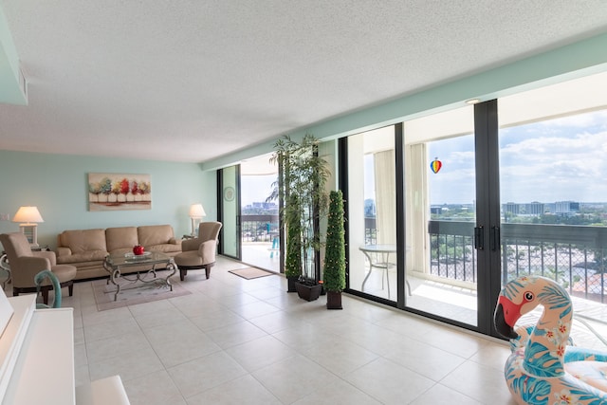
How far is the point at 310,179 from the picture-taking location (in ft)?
14.1

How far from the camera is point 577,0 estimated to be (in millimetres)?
1793

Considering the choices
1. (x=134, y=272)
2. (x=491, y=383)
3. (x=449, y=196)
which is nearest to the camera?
(x=491, y=383)

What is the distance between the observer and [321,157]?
4516 millimetres

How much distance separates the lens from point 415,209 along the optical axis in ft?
12.4

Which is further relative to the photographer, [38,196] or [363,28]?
[38,196]

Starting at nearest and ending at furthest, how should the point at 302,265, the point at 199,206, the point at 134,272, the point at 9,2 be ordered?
1. the point at 9,2
2. the point at 302,265
3. the point at 134,272
4. the point at 199,206

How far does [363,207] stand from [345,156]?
2.63 ft

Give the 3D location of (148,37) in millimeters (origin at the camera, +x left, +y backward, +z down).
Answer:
(1065, -2117, -1133)

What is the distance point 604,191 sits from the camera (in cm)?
254

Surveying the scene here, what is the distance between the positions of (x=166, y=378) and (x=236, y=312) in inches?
58.8

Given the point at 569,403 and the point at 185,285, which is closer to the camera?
the point at 569,403

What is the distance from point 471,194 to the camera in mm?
3248

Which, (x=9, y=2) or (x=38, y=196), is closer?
(x=9, y=2)

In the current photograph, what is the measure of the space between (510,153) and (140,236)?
7.03 m

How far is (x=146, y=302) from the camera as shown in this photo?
14.4 feet

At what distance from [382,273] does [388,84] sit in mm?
2434

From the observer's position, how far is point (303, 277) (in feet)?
15.5

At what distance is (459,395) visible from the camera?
2.19m

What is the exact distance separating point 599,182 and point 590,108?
632 millimetres

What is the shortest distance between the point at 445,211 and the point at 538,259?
946 mm

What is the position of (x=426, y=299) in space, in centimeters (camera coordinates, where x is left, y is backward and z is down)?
(-148, -371, 116)

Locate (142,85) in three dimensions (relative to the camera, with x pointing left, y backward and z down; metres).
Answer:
(1.55, -2.98, -1.13)
